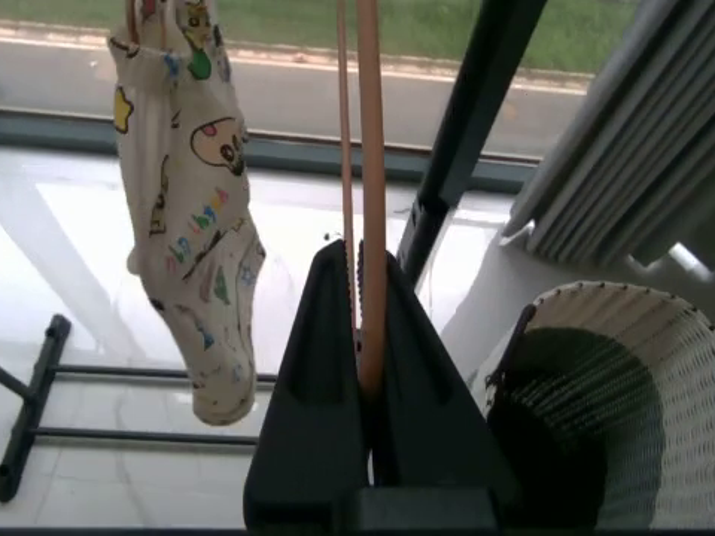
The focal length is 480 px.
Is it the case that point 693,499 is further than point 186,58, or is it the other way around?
point 693,499

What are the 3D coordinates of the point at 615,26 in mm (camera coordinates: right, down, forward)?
(558, -527, 1101)

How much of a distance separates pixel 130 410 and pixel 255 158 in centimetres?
77.1

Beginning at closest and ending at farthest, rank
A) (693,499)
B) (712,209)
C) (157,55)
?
(157,55)
(693,499)
(712,209)

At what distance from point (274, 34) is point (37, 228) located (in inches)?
31.81

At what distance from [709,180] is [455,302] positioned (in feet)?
2.001

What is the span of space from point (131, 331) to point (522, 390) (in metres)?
0.899

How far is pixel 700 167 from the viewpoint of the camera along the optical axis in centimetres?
108.1

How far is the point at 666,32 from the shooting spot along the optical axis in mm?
882

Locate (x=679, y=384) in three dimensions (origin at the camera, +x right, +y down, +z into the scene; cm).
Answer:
(52.2, 19.1, 83.3)

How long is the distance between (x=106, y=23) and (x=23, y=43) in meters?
0.253

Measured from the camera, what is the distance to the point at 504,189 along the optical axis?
4.865 feet

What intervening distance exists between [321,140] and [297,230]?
306 millimetres

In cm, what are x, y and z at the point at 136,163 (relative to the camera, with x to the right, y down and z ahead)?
(-16.4, -7.8, 34.1)

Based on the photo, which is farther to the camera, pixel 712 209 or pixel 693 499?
pixel 712 209

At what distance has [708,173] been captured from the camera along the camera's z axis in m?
1.105

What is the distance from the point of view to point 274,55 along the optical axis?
1.198m

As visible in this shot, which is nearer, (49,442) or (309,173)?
(49,442)

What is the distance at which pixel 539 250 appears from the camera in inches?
53.91

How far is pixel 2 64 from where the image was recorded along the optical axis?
1.204 meters

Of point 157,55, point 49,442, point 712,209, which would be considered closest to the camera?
point 157,55

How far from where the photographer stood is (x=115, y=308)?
1131 mm

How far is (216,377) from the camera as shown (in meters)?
0.427
